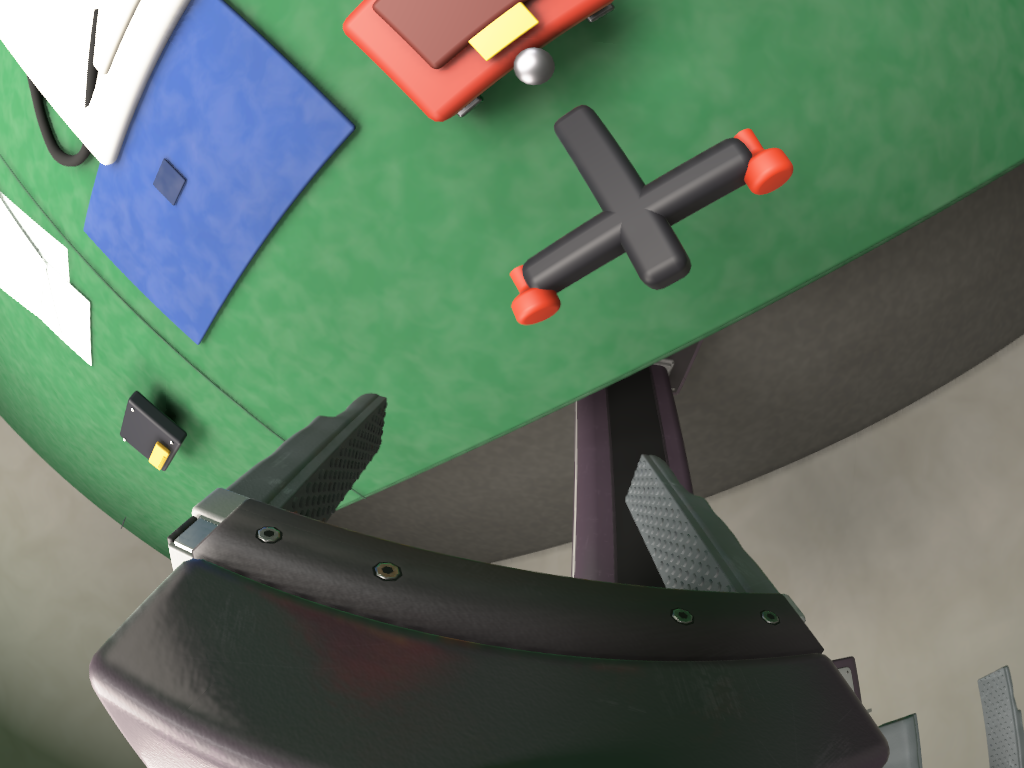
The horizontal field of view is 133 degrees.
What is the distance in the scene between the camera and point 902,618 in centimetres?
97.5

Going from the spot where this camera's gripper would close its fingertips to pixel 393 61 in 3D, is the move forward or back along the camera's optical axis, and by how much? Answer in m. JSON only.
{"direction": "forward", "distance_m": 0.089}

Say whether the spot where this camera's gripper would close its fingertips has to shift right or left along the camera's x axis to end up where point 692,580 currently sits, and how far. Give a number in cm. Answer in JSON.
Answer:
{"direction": "right", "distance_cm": 5.4}

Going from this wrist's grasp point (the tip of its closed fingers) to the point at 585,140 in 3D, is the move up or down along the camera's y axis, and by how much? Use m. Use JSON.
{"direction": "up", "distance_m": 0.176}

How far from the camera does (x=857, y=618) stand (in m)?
1.111

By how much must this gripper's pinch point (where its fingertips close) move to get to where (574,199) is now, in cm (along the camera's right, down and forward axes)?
(6.5, -22.1, 24.4)

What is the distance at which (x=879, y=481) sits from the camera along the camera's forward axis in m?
1.364

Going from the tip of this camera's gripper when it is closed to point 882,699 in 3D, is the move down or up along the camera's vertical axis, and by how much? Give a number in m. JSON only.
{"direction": "down", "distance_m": 1.055}

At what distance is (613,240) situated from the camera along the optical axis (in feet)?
0.770

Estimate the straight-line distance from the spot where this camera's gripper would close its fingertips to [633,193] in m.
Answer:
0.157

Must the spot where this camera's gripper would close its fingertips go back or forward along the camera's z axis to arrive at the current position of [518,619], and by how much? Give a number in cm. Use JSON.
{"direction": "back", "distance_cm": 12.4}

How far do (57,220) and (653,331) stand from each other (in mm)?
1041

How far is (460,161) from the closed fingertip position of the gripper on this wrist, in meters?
0.348

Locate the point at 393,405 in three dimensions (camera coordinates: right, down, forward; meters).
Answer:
(-0.184, 0.033, 0.667)

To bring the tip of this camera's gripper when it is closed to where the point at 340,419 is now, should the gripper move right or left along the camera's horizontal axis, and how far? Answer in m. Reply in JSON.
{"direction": "left", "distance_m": 0.057}

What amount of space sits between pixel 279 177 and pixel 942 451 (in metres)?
2.263

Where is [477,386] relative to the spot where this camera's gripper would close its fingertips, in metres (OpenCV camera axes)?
(-0.048, -0.025, 0.438)

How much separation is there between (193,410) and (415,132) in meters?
0.744

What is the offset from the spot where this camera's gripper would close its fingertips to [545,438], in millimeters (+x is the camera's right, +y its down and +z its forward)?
(136, 192, 1586)

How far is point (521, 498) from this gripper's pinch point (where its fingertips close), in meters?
1.974
